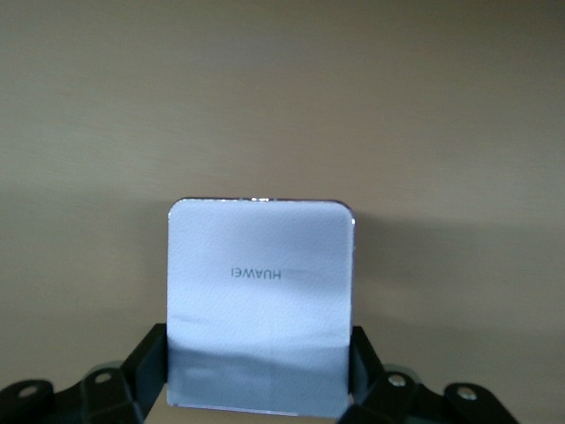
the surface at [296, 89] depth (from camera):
17.4 cm.
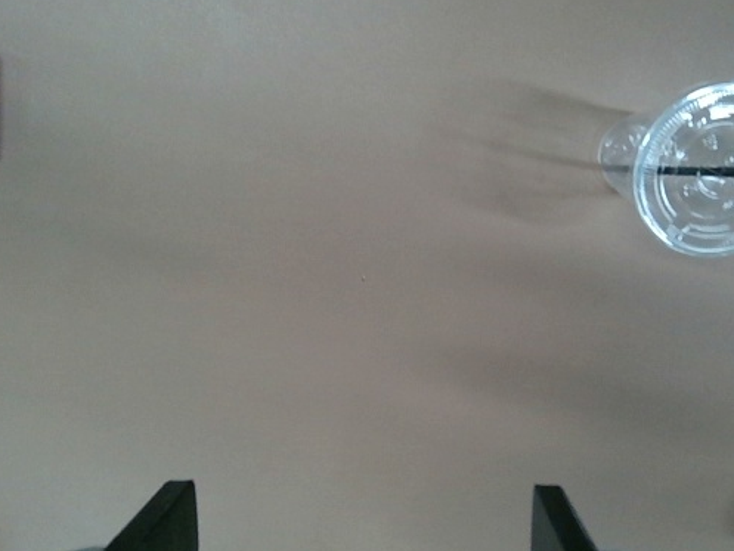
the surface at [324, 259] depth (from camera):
49.8 cm.
